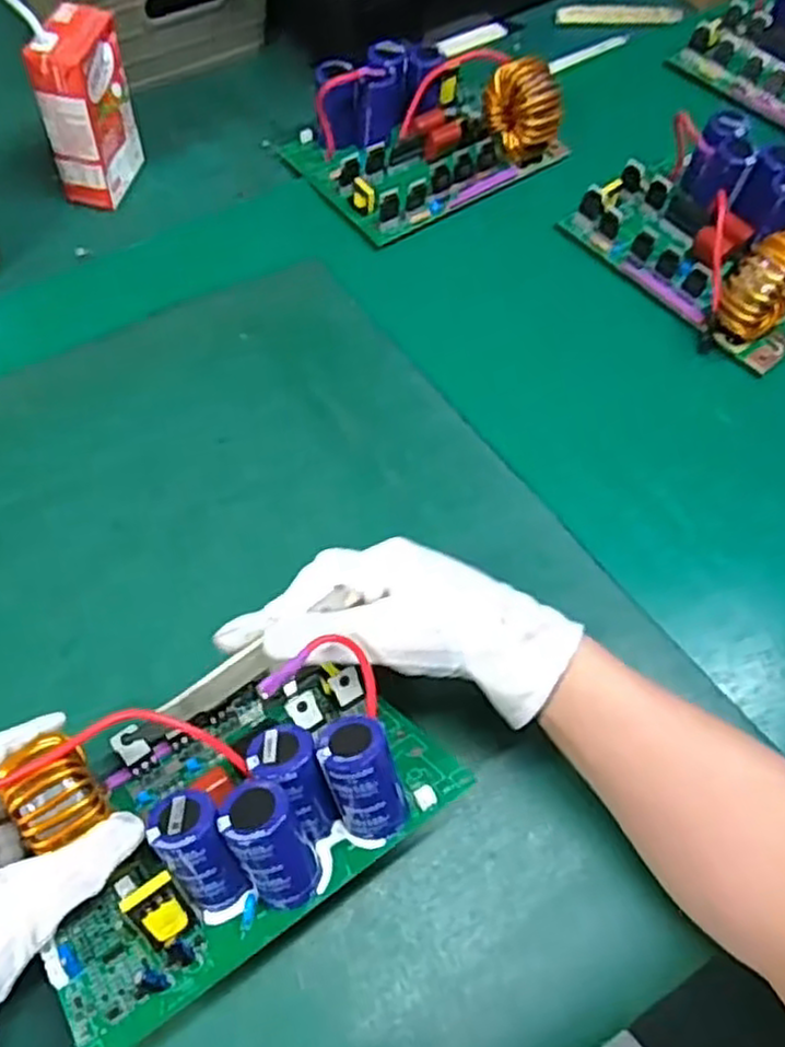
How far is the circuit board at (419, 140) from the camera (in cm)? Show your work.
Endpoints: (307, 181), (548, 64)
Actual size ≈ 20.8 cm
Size in the image = √((548 − 307)² + (181 − 64)²) = 268 px
Focal length ≈ 790 px
Depth = focal length × actual size / size in the image = 790 × 20.8 / 268 = 61.3 cm
